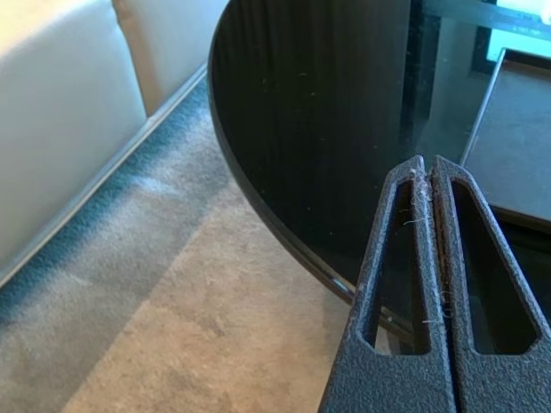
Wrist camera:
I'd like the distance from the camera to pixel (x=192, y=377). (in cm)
88 cm.

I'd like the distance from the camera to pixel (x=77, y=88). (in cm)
89 cm.

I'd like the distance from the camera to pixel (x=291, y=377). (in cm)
87 cm.

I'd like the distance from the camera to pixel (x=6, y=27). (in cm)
79 cm.

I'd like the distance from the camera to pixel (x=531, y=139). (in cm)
53 cm.

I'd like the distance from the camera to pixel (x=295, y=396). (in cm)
85 cm.

